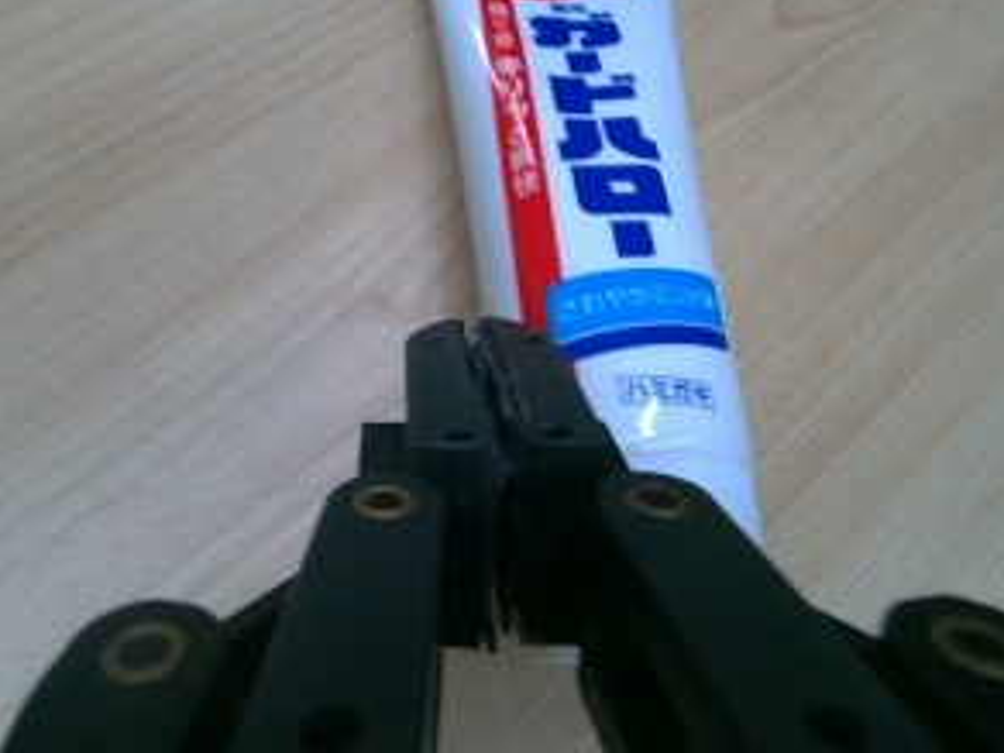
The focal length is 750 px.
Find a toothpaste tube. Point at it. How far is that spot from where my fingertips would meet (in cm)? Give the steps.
Where the fingertips would meet: at (459, 390), depth ~ 11.4 cm
Toothpaste tube: at (565, 80), depth ~ 14.5 cm
Forward = object depth - fingertip depth = 14.5 - 11.4 = 3.1 cm
Right of the fingertips ~ 2.4 cm
Down from the fingertips ~ -5.8 cm
Distance = sqrt(forward**2 + right**2 + down**2) = sqrt(3.1**2 + 2.4**2 + (-5.8)**2) = 7.0 cm
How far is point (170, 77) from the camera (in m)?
0.16
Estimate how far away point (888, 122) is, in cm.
18.1
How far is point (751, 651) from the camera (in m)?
0.05
